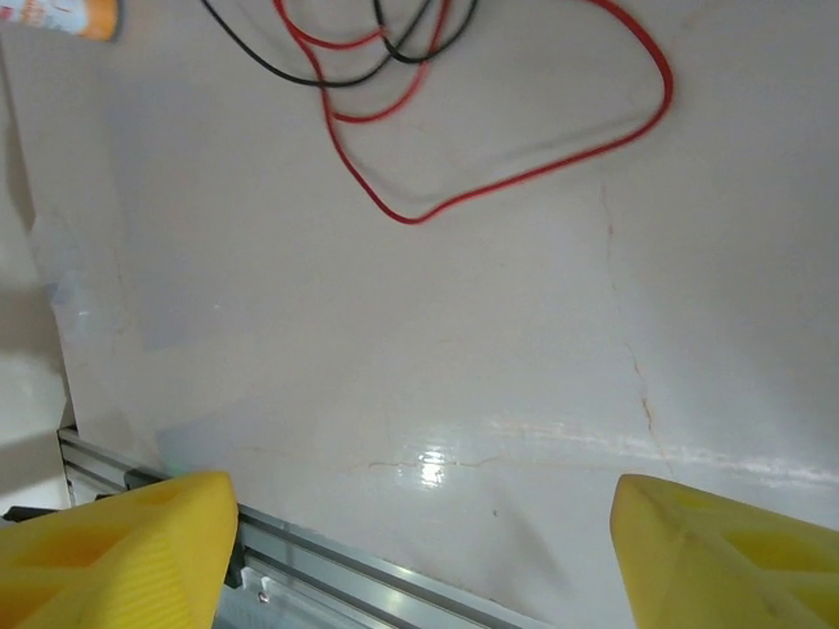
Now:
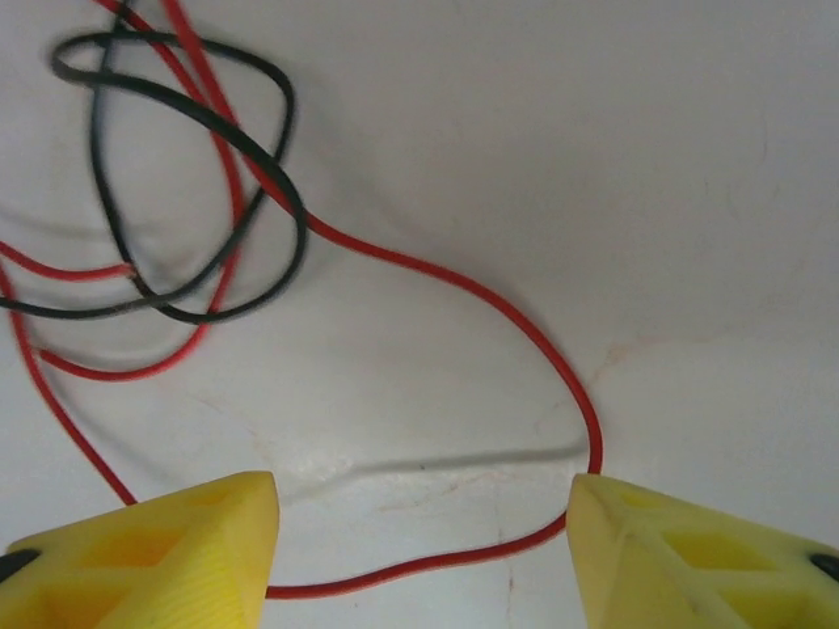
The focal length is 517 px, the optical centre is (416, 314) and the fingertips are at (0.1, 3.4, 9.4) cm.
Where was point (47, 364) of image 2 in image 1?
[337, 121]
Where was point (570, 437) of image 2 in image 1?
[653, 98]
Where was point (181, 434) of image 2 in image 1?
[404, 153]
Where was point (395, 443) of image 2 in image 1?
[531, 131]
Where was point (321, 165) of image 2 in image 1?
out of view
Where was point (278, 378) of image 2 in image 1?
[464, 96]
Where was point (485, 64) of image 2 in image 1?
out of view
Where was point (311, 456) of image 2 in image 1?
[478, 152]
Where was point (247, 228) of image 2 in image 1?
out of view
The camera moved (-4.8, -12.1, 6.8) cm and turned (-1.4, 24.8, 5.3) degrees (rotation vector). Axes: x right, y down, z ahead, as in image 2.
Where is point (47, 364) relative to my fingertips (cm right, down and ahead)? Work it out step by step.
Same point in image 1: (337, 121)
Lens distortion: small
With the camera's turn undone = (337, 121) rotated by (1.4, -24.8, -5.3) degrees = (48, 88)
Parallax in y = 88 - 364 = -276 px
Pixels from centre = 88 - 314 = -226 px
Depth = (focal length * move down - pixels from centre * move ahead) / parallax = (517 * (-12.1) - (-226) * 6.8) / (-276) = (-6255.7 - (-1536.8)) / (-276) = -4718.9 / (-276) = 17.1 cm
Right of the camera: about -12.4 cm
Down from the camera: about 1.7 cm
From the fingertips = (right, down, depth) - fingertips = (-12.4, 1.7, 17.1) - (0.1, 3.4, 9.4) = (-12.5, -1.7, 7.7) cm
Between the fingers? no
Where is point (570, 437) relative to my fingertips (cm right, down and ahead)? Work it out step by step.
Same point in image 1: (653, 98)
Lens distortion: small
With the camera's turn undone = (653, 98) rotated by (1.4, -24.8, -5.3) degrees = (396, 92)
Parallax in y = 92 - 437 = -345 px
Pixels from centre = 92 - 314 = -222 px
Depth = (focal length * move down - pixels from centre * move ahead) / parallax = (517 * (-12.1) - (-222) * 6.8) / (-345) = (-6255.7 - (-1509.6)) / (-345) = -4746.1 / (-345) = 13.8 cm
Right of the camera = (x - centre x) * depth / focal length = (570 - 416) * 13.8 / 517 = 4.1 cm
Down from the camera = (y - centre y) * depth / focal length = (437 - 314) * 13.8 / 517 = 3.3 cm
From the fingertips = (right, down, depth) - fingertips = (4.1, 3.3, 13.8) - (0.1, 3.4, 9.4) = (4.0, -0.1, 4.4) cm
Between the fingers? no
